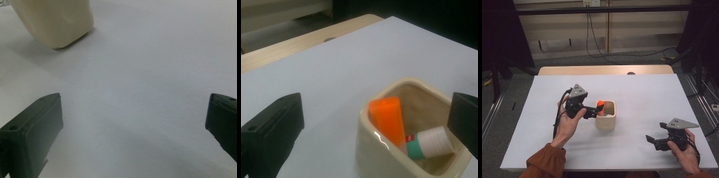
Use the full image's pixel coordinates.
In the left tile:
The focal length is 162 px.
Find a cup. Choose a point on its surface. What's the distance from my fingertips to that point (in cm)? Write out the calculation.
Where the fingertips would meet: pixel (131, 98), depth ≈ 11.2 cm
Cup: pixel (58, 18), depth ≈ 18.8 cm
Ahead = object depth - fingertip depth = 18.8 - 11.2 = 7.6 cm
Right of the fingertips ≈ -7.9 cm
Down from the fingertips ≈ -8.8 cm
Total distance = √(ahead² + right² + down²) = √(7.6² + (-7.9)² + (-8.8)²) = 14.1 cm
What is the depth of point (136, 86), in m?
0.167
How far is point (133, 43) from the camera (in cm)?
21.3
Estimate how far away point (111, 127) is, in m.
0.142
